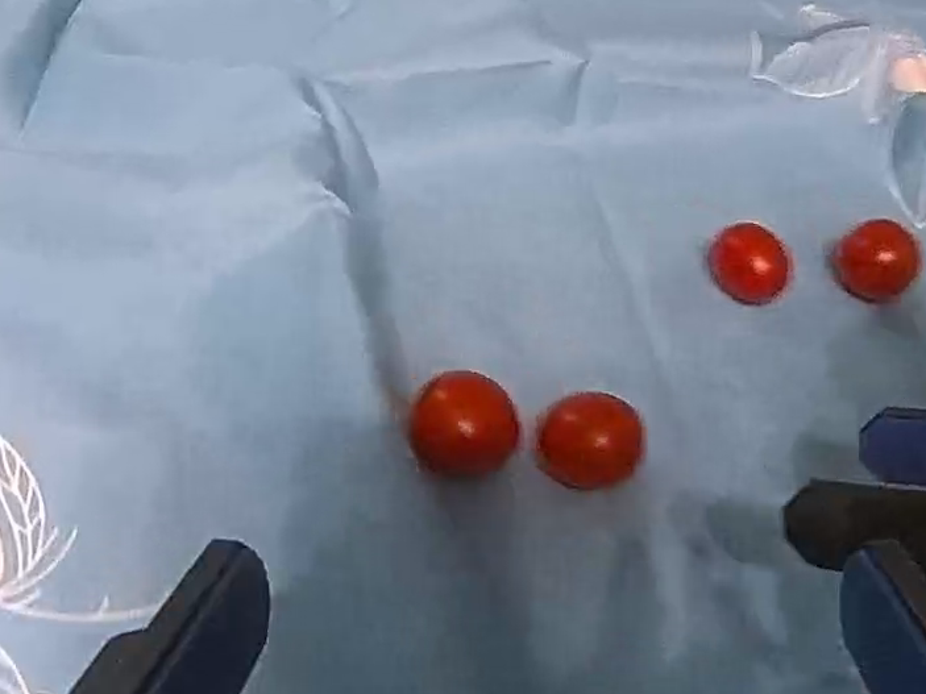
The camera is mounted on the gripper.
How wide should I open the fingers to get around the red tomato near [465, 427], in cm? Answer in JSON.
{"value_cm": 2.9}

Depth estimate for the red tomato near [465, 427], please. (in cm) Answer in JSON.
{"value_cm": 20.7}

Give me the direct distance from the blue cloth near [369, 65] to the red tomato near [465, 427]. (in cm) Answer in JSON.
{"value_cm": 15.9}

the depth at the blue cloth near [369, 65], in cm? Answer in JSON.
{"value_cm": 29.1}

